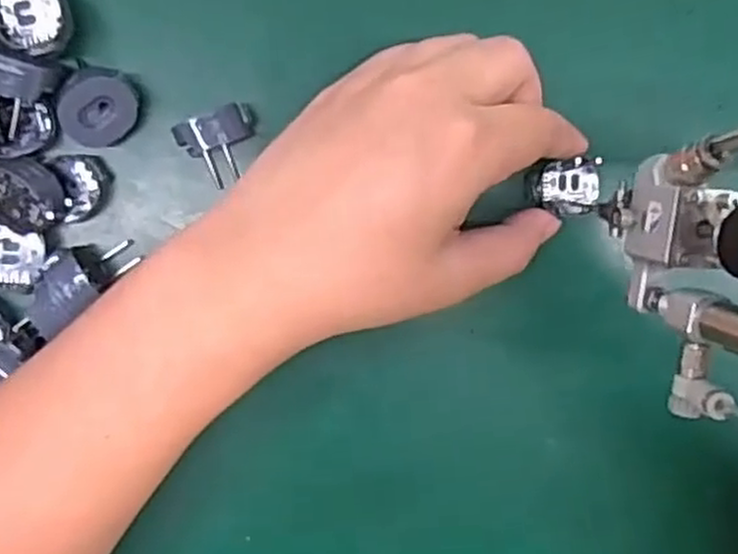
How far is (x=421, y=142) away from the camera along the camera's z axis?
0.246 metres

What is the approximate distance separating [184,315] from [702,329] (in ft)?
0.519

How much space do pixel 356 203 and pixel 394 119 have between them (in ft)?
0.101

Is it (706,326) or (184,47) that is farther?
(184,47)

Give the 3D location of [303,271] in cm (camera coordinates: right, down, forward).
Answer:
(-2.1, -0.2, 24.6)

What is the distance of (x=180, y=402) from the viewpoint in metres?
0.254

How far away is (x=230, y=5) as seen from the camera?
0.985 ft

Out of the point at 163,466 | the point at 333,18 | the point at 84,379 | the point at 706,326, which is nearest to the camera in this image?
the point at 706,326

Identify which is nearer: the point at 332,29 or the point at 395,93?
the point at 395,93

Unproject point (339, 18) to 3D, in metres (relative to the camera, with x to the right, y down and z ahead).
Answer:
(-0.012, -0.104, 0.306)

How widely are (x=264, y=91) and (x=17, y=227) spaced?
0.108 metres

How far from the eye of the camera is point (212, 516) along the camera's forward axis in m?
0.326

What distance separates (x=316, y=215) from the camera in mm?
247

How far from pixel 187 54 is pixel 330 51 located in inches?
2.23

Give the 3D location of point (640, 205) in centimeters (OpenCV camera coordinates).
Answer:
(8.7, -2.3, 24.4)

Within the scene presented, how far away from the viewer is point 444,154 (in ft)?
0.802

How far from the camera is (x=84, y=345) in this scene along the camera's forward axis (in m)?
0.254

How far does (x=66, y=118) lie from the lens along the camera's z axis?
0.927 feet

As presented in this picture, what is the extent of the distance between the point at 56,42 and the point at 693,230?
22.9 centimetres

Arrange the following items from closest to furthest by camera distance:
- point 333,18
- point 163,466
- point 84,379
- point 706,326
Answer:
point 706,326 < point 84,379 < point 163,466 < point 333,18

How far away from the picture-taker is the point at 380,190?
0.810ft

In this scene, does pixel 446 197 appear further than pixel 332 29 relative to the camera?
No

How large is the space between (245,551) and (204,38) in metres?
0.216
